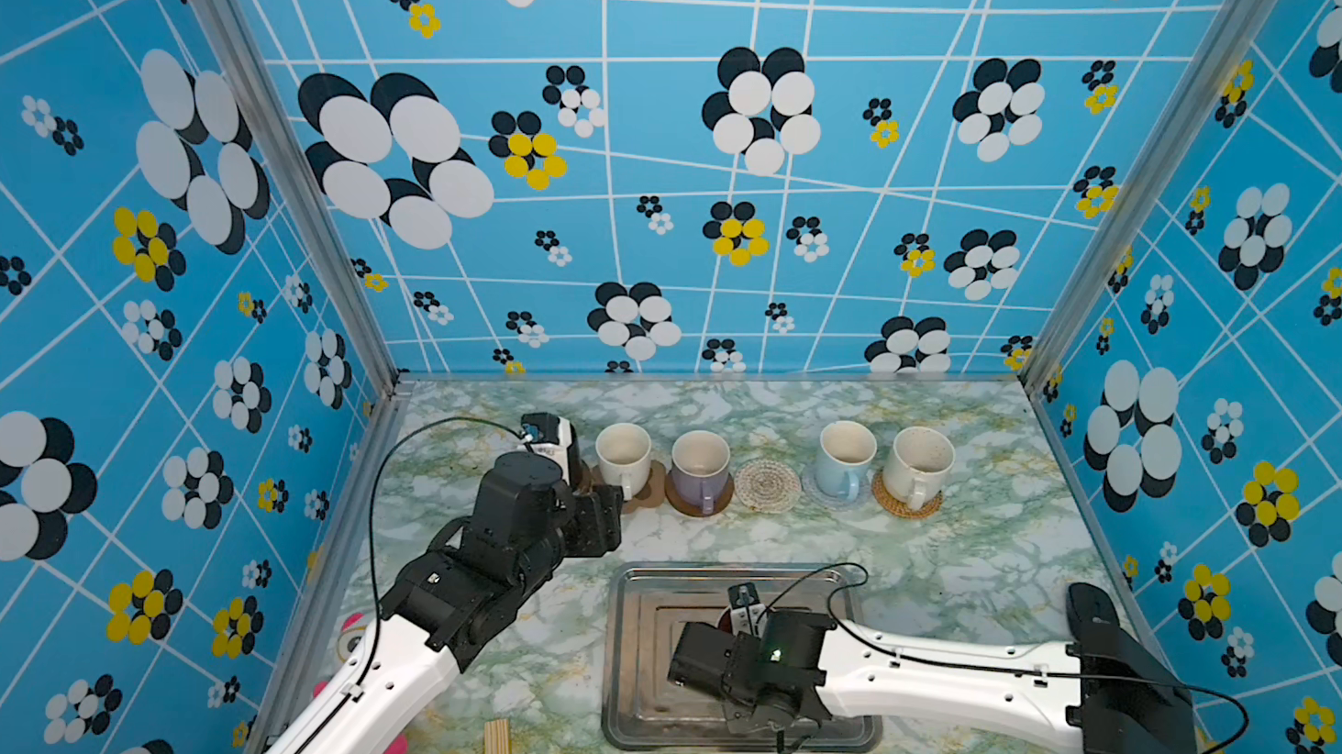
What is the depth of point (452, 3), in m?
0.808
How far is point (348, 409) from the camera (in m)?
1.150
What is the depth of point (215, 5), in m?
0.771
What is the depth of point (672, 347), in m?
1.221
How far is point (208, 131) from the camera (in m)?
0.801
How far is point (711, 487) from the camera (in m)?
0.980
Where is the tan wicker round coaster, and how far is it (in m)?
(881, 493), 1.063 m
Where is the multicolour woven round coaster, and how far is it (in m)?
(764, 485), 1.073 m
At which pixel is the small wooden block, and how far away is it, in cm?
(496, 733), 82.7 cm
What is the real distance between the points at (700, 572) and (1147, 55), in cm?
88.4
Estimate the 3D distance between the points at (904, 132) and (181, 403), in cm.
96.7
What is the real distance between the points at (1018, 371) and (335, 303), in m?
1.211
